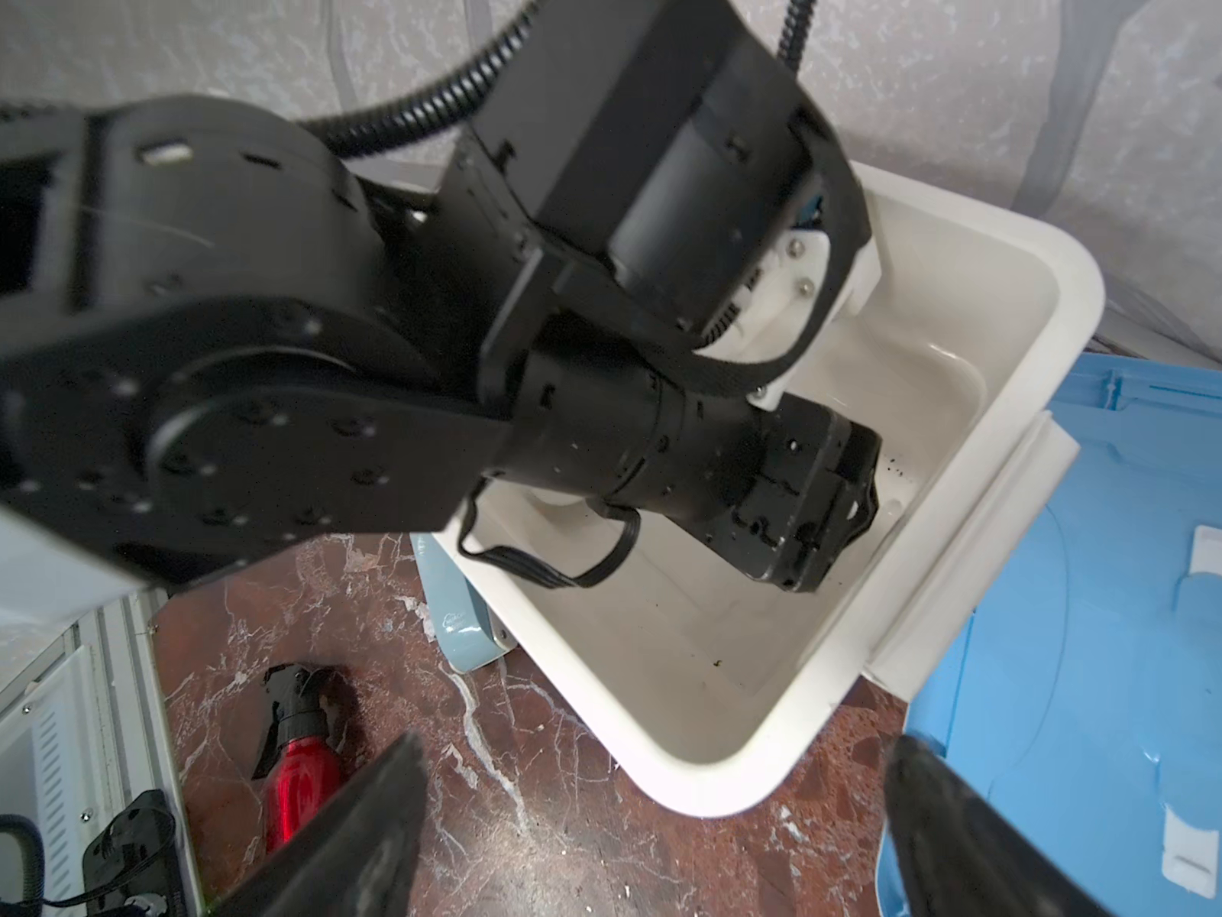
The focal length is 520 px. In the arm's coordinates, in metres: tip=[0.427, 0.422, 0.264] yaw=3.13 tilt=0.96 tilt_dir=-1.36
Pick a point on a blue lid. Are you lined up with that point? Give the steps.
Blue lid: pixel (1153, 704)
Spot straight below the gripper: (719, 746)
Gap right in the image ~ 0.194 m
Gap up in the image ~ 0.013 m
Image right, in the arm's axes = (cos(yaw), sin(yaw)) = (cos(3.13), sin(3.13)) = (-1.000, 0.012)
Image up, in the arm's axes = (-sin(yaw), cos(yaw)) = (-0.012, -1.000)
Move = gap right * image right + gap up * image up = 0.194 * (-1.000, 0.012) + 0.013 * (-0.012, -1.000) = (-0.194, -0.011) m
New position = tip + move = (0.427, 0.422) + (-0.194, -0.011) = (0.233, 0.411) m
Length of the move = sqrt((-0.194)**2 + (-0.011)**2) = 0.194 m
Lined up (within 0.02 m)? 0.194 >= 0.02, so no
